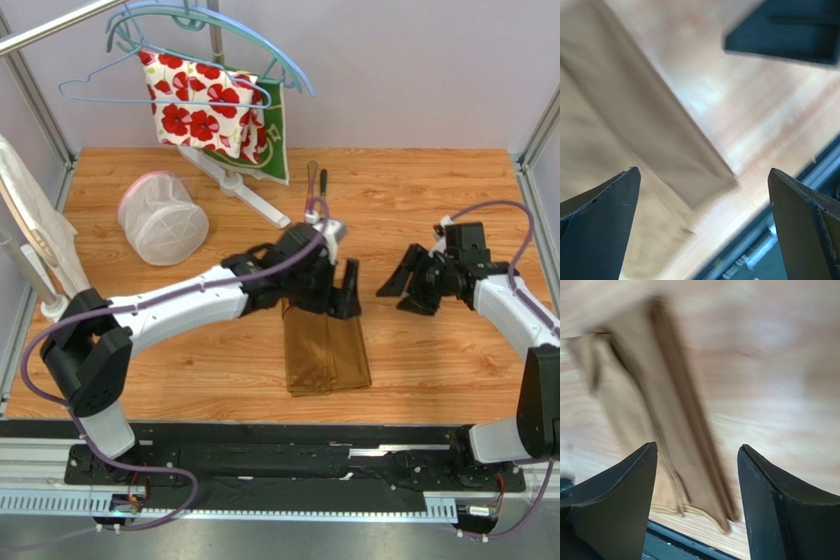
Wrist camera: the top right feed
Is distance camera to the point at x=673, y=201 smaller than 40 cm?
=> Yes.
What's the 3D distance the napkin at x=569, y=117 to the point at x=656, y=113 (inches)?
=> Somewhere around 3.1 in.
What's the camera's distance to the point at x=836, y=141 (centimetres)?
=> I'd say 39.6 cm.
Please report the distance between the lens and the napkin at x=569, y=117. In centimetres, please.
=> Looks like 22.6 cm.
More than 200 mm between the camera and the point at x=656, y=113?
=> Yes.
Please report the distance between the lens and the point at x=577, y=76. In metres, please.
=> 0.224 m.
